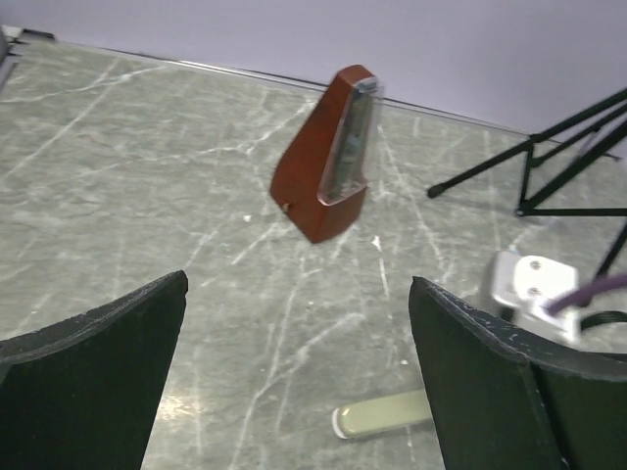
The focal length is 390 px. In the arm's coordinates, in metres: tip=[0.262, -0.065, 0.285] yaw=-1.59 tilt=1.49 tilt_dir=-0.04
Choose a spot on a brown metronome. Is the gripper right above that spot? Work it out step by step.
Brown metronome: pixel (318, 185)
Going straight down, the gripper lands at: (225, 410)
Error right in the picture ≈ 0.065 m
Error up in the picture ≈ 0.228 m
Picture right, in the arm's axes = (cos(yaw), sin(yaw)) = (cos(-1.59), sin(-1.59)) = (-0.019, -1.000)
Picture up, in the arm's axes = (-sin(yaw), cos(yaw)) = (1.000, -0.019)
Move = error right × picture right + error up × picture up = 0.065 × (-0.019, -1.000) + 0.228 × (1.000, -0.019) = (0.227, -0.069) m
Goal = tip + move = (0.262, -0.065) + (0.227, -0.069) = (0.489, -0.134) m
Length of the move = √(0.227² + (-0.069)²) = 0.237 m
Lined up (within 0.02 m)? 0.237 ≥ 0.02, so no
